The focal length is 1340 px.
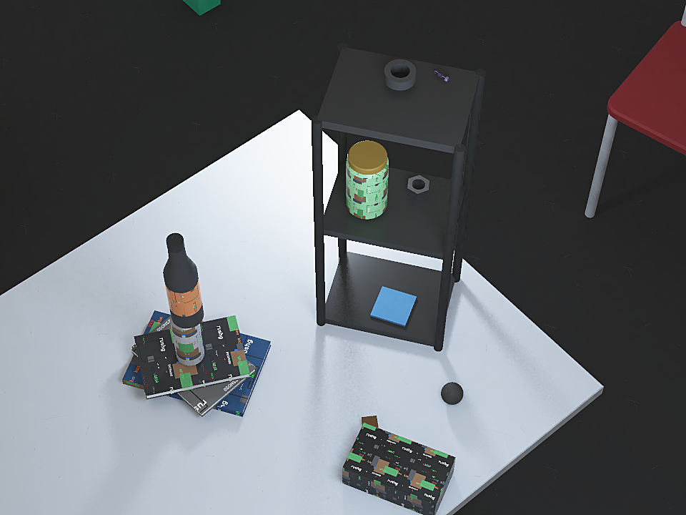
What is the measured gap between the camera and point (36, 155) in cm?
399.9

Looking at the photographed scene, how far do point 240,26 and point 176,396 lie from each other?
2027 mm

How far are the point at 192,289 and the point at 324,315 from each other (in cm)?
36.1

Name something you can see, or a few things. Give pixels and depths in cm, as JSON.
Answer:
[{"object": "box", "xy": [398, 470], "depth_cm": 240.4}, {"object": "tile", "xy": [393, 306], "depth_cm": 265.8}]

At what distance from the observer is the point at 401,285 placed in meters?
2.694

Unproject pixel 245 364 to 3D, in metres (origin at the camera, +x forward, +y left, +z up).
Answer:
(2.559, 0.186, -0.204)

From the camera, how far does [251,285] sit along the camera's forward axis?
2714 mm

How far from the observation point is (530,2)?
4.379 meters

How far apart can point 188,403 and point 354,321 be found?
1.195 feet

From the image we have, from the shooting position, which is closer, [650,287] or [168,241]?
[168,241]

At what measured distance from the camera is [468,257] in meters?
3.783

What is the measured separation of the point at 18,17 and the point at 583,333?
2.082 m

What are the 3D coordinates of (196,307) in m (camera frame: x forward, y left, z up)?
(2.410, 0.262, -0.090)

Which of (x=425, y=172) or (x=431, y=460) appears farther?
(x=425, y=172)

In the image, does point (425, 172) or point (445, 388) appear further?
point (425, 172)

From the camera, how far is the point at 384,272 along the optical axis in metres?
2.712

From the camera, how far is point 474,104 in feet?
7.508

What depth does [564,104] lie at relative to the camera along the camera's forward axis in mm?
4119
